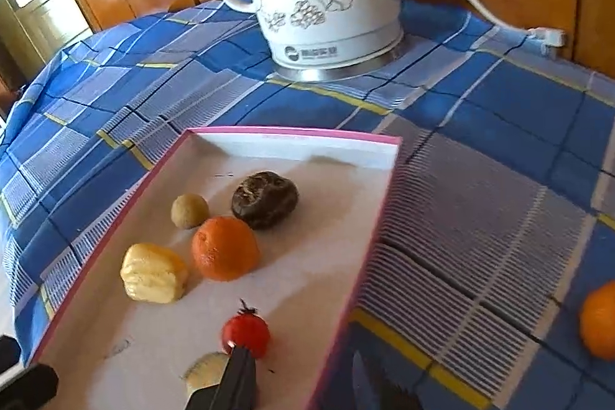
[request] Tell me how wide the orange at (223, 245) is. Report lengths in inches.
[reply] Around 1.5 in
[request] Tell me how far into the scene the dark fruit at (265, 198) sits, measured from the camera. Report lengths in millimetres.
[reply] Around 237 mm
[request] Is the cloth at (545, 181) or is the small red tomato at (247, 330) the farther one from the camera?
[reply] The cloth
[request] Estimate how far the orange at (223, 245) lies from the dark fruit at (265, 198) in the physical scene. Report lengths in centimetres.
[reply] Around 4.4 cm
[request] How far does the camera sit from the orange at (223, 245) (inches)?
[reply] Around 8.4 in
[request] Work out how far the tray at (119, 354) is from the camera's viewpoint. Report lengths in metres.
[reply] Around 0.225 m
